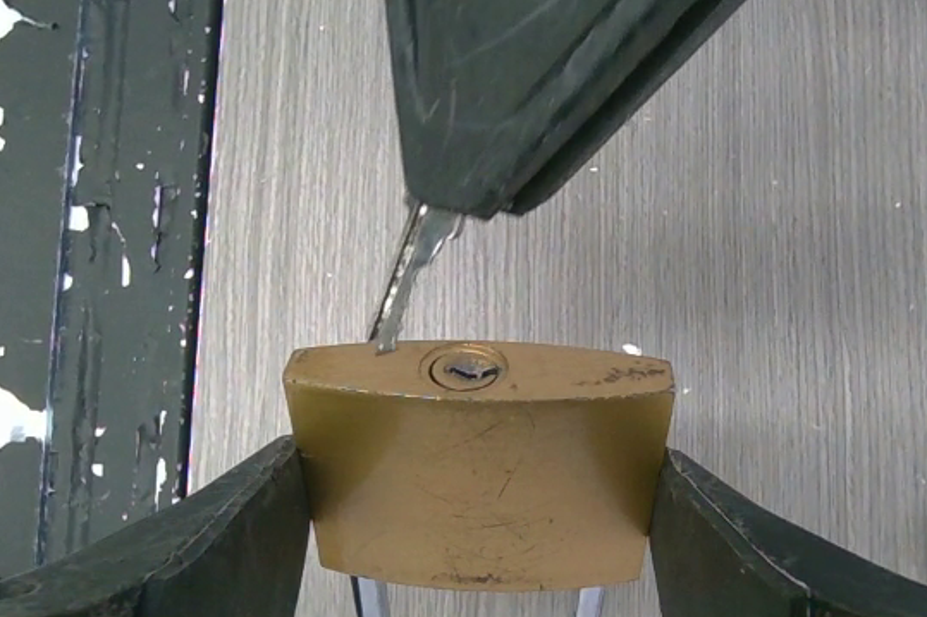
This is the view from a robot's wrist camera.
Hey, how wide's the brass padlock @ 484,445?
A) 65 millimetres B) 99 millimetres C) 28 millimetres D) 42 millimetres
A)
